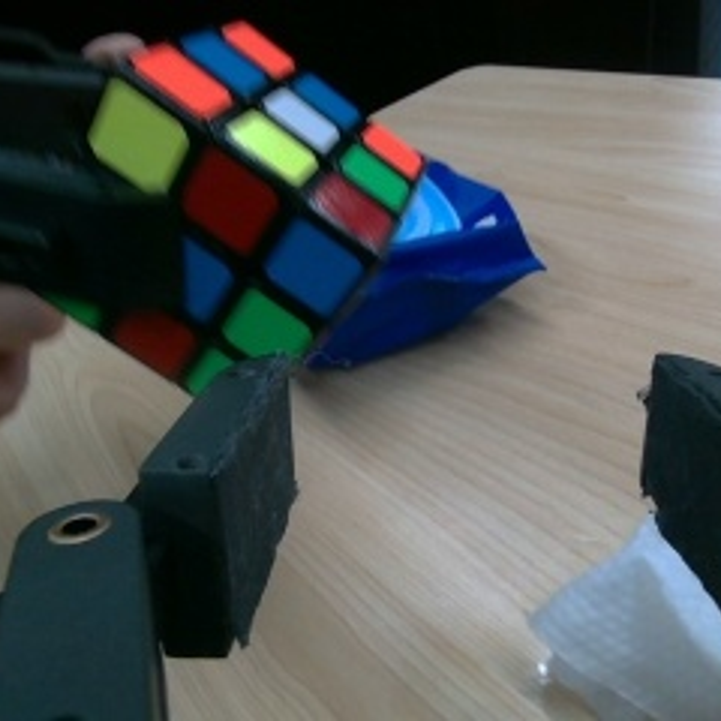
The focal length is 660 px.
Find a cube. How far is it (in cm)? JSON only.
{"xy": [235, 196], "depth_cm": 11.5}
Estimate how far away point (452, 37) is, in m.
1.338
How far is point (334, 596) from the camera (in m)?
0.215
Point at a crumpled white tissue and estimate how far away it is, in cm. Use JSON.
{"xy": [635, 632], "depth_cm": 17.5}
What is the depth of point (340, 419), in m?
0.284
